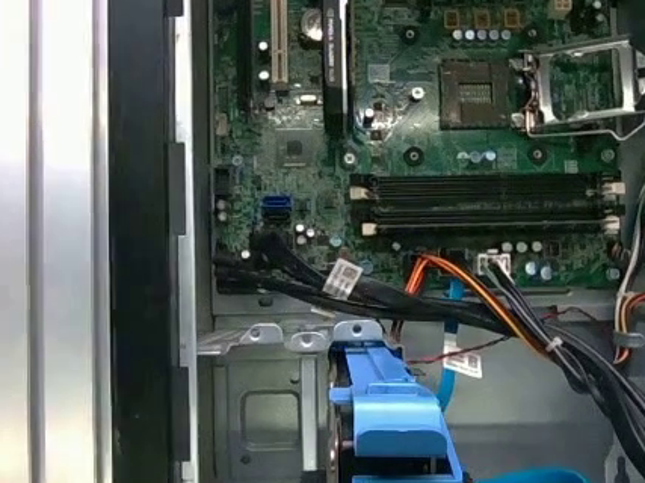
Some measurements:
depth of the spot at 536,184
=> Estimated at 35.2 cm.
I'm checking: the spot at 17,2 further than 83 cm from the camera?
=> No.
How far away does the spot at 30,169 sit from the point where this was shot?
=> 38.2 cm or so.
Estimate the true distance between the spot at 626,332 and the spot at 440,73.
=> About 18.5 cm apart.
